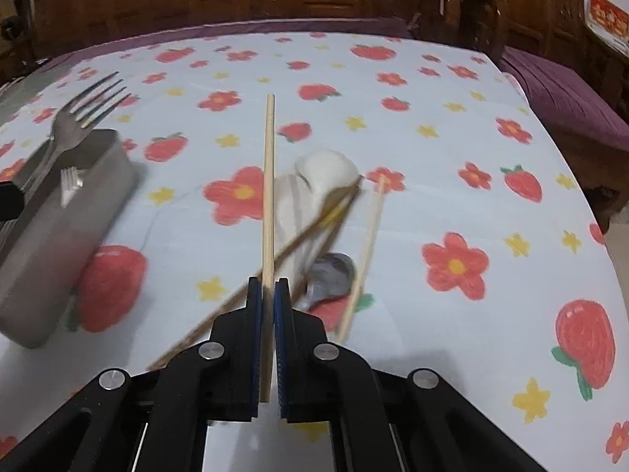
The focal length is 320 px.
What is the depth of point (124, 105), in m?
0.436
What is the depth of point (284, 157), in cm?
29.8
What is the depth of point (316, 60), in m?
0.463
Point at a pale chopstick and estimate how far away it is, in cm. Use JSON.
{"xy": [382, 180], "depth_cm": 26.4}
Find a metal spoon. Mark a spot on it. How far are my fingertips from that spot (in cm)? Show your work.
Where the fingertips would meet: pixel (270, 298), depth ≈ 12.9 cm
Metal spoon: pixel (331, 276), depth ≈ 20.1 cm
Forward = object depth - fingertip depth = 20.1 - 12.9 = 7.2 cm
Right of the fingertips ≈ 4.0 cm
Down from the fingertips ≈ 0.6 cm
Straight-line distance = √(forward² + right² + down²) = √(7.2² + 4.0² + 0.6²) = 8.3 cm
